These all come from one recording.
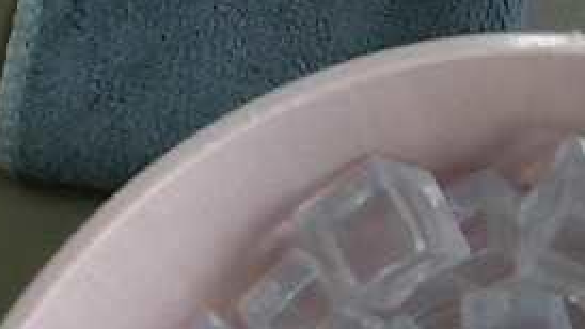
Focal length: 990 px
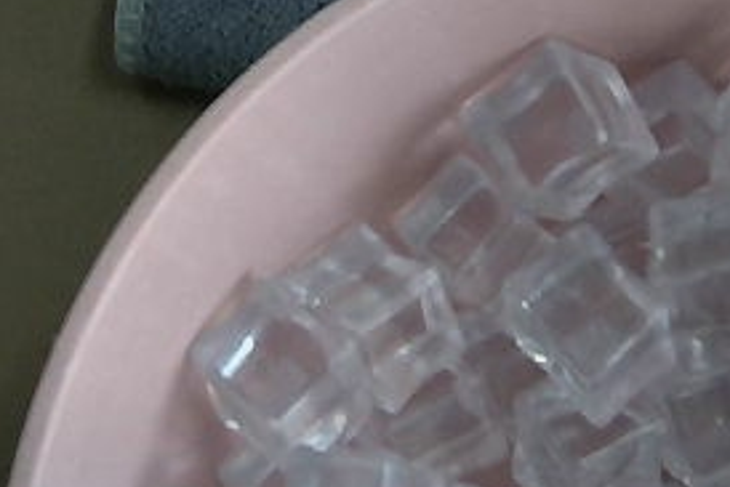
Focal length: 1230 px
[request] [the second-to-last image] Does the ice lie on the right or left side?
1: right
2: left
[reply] 1
